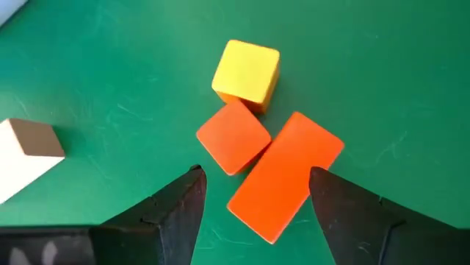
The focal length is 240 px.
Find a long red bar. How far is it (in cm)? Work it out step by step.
Pixel: (285, 177)
Opposite edges: (248, 226), (320, 126)
Size in the image = √((320 − 248)² + (226 − 126)²) = 123 px
True size ≈ 5.9 cm
Distance = focal length × true size ÷ size in the image = 240 × 5.9 ÷ 123 = 11.5 cm
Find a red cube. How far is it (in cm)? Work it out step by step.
Pixel: (233, 137)
Opposite edges: (214, 115), (253, 159)
Size in the image = √((253 − 214)² + (159 − 115)²) = 59 px
True size ≈ 2.9 cm
Distance = focal length × true size ÷ size in the image = 240 × 2.9 ÷ 59 = 11.8 cm
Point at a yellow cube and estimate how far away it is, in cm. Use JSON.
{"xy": [247, 71], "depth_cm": 11.9}
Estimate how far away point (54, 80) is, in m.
0.170
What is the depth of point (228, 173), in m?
0.117
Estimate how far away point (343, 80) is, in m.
0.143
